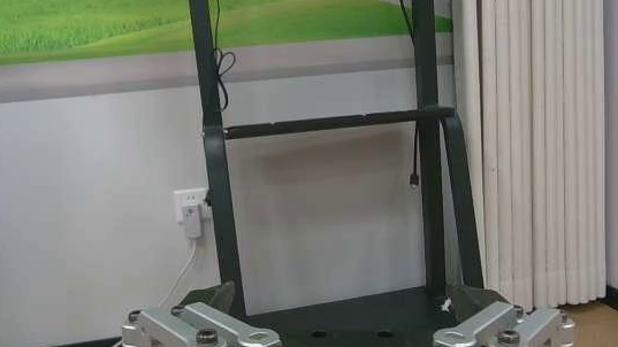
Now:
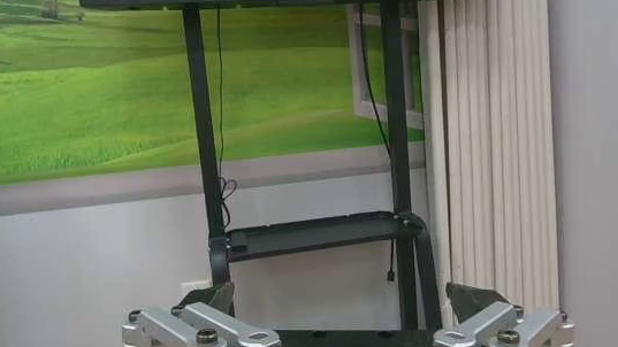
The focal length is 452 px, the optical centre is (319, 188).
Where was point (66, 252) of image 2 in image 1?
[40, 151]
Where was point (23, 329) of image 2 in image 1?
out of view
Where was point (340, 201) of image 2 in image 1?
[355, 100]
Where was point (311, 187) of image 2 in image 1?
[322, 83]
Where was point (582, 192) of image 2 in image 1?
out of view
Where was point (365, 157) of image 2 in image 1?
[385, 49]
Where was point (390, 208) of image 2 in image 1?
[412, 110]
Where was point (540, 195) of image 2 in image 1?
[587, 89]
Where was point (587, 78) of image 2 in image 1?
out of view
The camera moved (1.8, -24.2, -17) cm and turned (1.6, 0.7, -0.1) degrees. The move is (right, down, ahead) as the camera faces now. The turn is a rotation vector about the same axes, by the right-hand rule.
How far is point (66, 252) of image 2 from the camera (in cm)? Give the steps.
In image 1: (40, 151)
Lens distortion: small
Without the rotation = (40, 151) rotated by (-1.6, -0.7, 0.1) degrees = (33, 163)
Parallax in y = 163 - 252 = -89 px
Pixels from centre = 163 - 188 = -25 px
Depth = (focal length * move down - pixels from centre * move ahead) / parallax = (452 * (-24.2) - (-25) * (-17)) / (-89) = (-10938.4 - 425) / (-89) = -11363.4 / (-89) = 127.7 cm
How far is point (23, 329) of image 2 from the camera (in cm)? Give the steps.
In image 1: out of view, so can't triangulate
Depth by eye ≈ 126.5 cm
